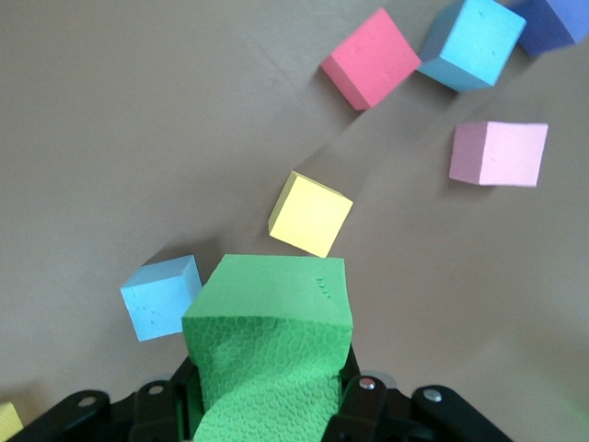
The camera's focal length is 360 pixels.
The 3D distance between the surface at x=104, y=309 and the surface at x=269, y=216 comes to 215mm.
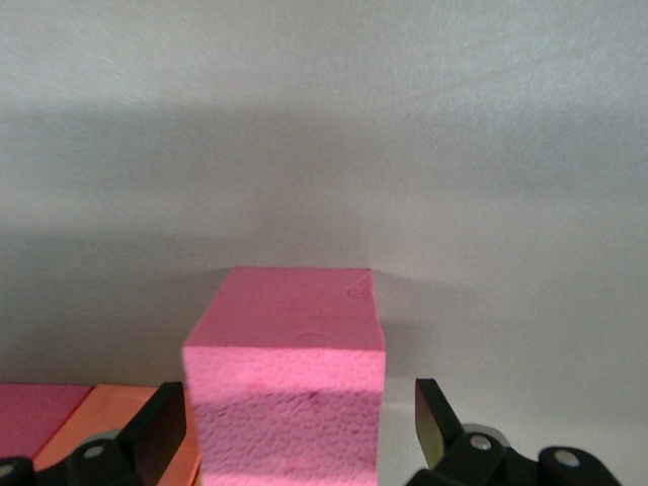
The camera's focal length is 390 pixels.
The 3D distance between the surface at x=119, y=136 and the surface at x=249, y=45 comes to 60mm.
